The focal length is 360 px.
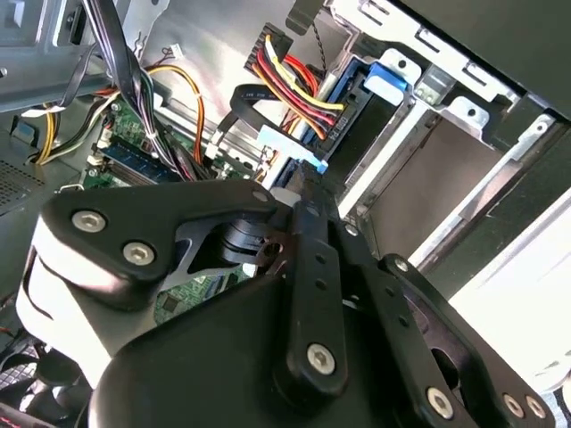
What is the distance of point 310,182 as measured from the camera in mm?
146

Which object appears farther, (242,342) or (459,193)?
(459,193)

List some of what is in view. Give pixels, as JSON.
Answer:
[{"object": "flat black disk wire", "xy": [245, 99]}]

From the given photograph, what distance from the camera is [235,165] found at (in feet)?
1.076

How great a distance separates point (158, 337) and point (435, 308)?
0.080 meters

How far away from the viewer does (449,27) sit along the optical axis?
12.1cm

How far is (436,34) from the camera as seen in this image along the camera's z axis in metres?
0.126

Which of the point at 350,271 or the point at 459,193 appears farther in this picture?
the point at 459,193

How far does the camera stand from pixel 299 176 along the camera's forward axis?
154mm

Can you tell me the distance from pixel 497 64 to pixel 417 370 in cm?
11.1

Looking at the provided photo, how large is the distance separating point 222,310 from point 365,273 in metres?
0.044

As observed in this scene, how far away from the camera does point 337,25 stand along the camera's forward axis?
27.7 cm

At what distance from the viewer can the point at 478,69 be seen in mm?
129

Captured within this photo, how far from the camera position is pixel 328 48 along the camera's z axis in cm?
28.4

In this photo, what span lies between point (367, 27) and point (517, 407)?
12.4 cm

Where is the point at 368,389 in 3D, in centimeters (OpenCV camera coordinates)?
(1.7, 3.5, 7.0)

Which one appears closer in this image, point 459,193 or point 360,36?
point 360,36

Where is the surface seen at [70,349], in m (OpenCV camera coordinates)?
(-0.045, 0.029, 0.073)
